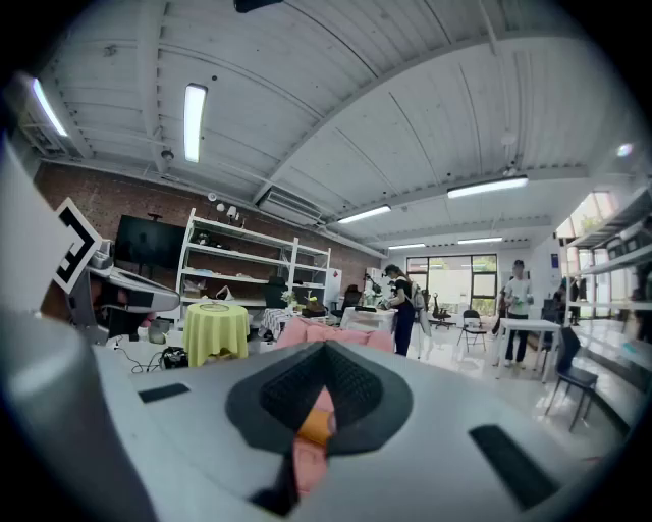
**what depth is pixel [448, 251] at
(a) 30.2 ft
(b) 126.1 ft
(c) 61.7 ft
(d) 14.8 ft**
(d)

**distance from camera to pixel [451, 326]?
(a) 9.2 ft
(b) 19.7 ft
(c) 13.5 ft
(d) 28.8 ft**
(c)

**depth from camera for pixel [264, 272]
(a) 10.7 ft
(b) 17.0 ft
(c) 6.7 ft**
(a)

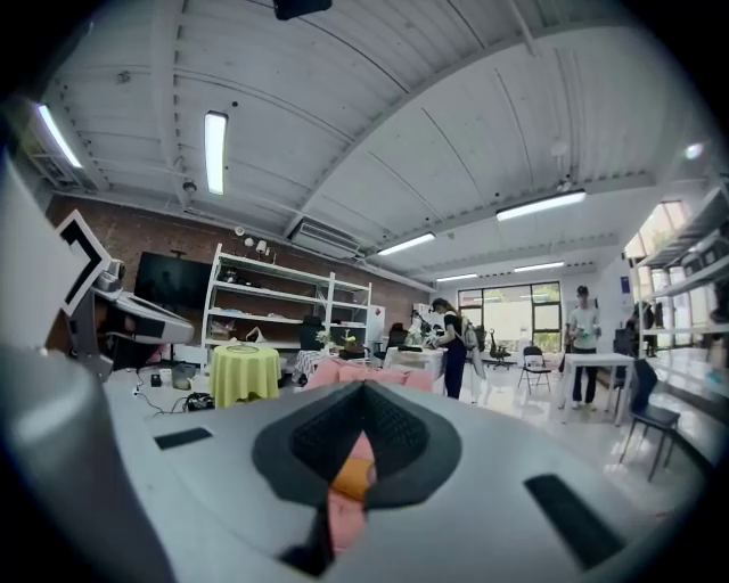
**what depth is pixel [491, 224] at
(a) 4.2 ft
(b) 8.3 ft**
(b)

**distance from camera to pixel [500, 163]?
(a) 4.4 ft
(b) 2.1 ft**
(a)

**depth from camera for pixel [471, 273]
(a) 7.7 ft
(b) 14.4 ft**
(b)

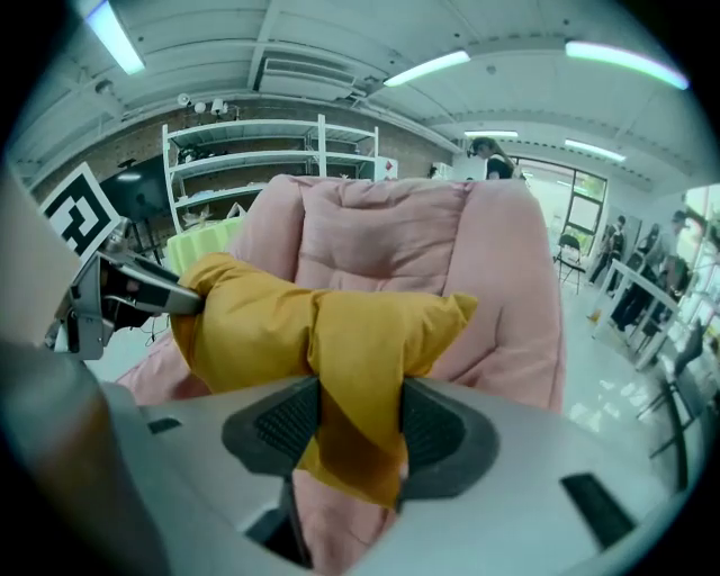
**what depth is pixel [341, 389] at
(a) 0.3 ft
(b) 0.2 ft**
(a)

**distance from camera to pixel [284, 145]?
(a) 6.7 ft
(b) 10.0 ft**
(a)

**depth from camera for pixel [324, 160]
(a) 6.6 ft
(b) 4.1 ft
(c) 2.5 ft**
(a)

